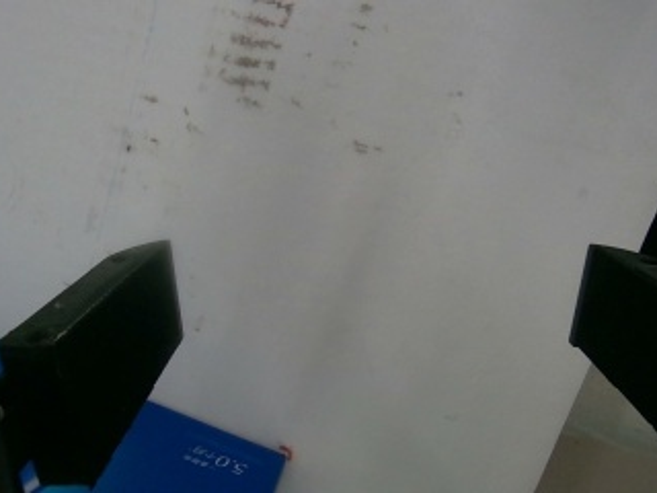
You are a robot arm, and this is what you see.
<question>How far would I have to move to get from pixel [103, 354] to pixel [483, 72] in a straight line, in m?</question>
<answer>Roughly 0.233 meters.</answer>
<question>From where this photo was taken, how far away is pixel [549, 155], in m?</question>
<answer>Estimated at 0.240 meters.</answer>
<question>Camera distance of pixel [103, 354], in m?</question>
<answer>It's 0.074 meters away.</answer>
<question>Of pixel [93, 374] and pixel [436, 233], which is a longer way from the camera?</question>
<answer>The farther one is pixel [436, 233].</answer>
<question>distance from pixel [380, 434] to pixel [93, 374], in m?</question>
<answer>I'd say 0.224 meters.</answer>
